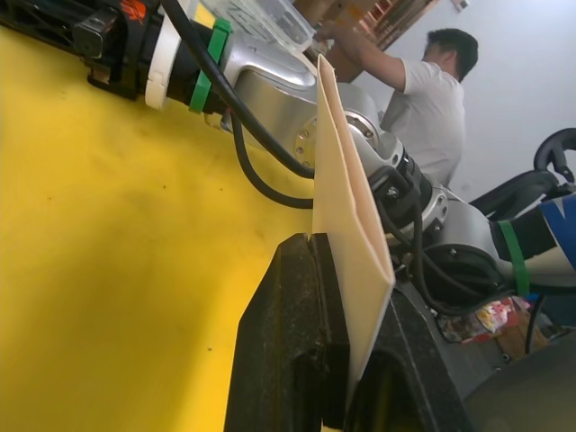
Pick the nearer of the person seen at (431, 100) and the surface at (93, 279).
Closer: the surface at (93, 279)

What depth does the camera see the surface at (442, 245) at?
The depth is 10.5 in.

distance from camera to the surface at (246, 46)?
Depth: 8.3 in.

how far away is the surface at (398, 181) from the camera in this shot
9.3 in, roughly.

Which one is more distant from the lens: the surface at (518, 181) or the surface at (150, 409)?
The surface at (518, 181) is deeper.

